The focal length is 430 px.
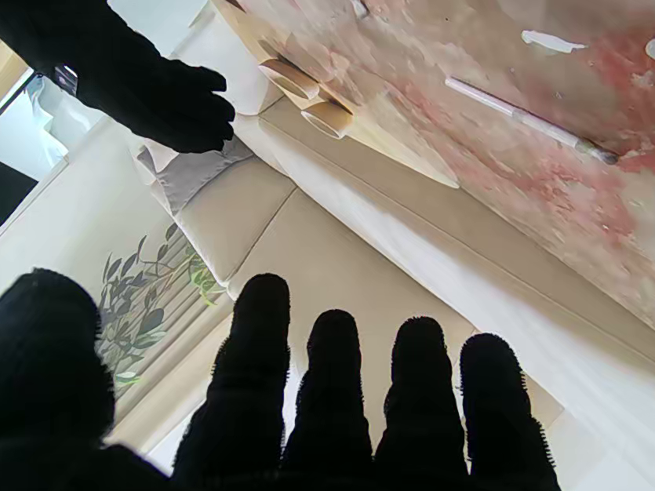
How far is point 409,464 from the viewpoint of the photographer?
99mm

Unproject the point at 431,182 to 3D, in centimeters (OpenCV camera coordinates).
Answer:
(15.4, -9.4, 65.3)

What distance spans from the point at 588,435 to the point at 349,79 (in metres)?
0.534

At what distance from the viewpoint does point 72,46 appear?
0.264 m

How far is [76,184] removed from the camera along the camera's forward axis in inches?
40.60

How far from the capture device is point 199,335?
2.271 ft

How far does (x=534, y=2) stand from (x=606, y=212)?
0.645 feet

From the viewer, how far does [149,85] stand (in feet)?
0.943

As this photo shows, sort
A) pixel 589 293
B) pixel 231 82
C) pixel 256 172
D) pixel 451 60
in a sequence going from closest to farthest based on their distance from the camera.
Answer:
pixel 451 60 → pixel 589 293 → pixel 256 172 → pixel 231 82

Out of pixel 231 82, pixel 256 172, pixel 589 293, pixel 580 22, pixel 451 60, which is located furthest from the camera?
pixel 231 82

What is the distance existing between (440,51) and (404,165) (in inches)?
12.31

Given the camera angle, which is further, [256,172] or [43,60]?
[256,172]

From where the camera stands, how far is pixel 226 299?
0.706 metres

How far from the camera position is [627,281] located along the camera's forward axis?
0.426 meters

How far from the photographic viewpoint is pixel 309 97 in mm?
825

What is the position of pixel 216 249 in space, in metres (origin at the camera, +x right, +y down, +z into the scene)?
(-0.198, 0.006, 0.757)

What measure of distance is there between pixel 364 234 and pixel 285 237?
14.0cm

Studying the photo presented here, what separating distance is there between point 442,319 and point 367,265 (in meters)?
0.132

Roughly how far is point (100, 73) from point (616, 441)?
0.569 m

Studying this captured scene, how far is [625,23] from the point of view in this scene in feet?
0.665

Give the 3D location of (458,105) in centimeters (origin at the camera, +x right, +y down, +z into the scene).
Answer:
(12.4, -13.3, 41.5)

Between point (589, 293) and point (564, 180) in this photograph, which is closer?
point (564, 180)

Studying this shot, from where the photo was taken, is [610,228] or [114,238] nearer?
[610,228]
